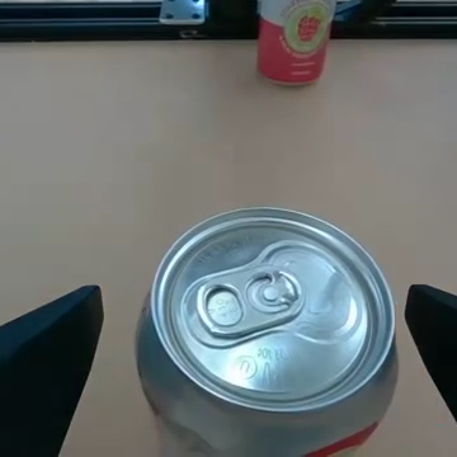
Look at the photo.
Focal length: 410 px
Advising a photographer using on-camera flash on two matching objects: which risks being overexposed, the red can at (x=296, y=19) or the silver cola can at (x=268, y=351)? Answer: The silver cola can.
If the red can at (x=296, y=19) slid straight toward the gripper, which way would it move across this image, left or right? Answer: Left.
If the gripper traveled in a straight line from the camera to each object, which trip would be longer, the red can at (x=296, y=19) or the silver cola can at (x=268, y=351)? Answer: The red can.
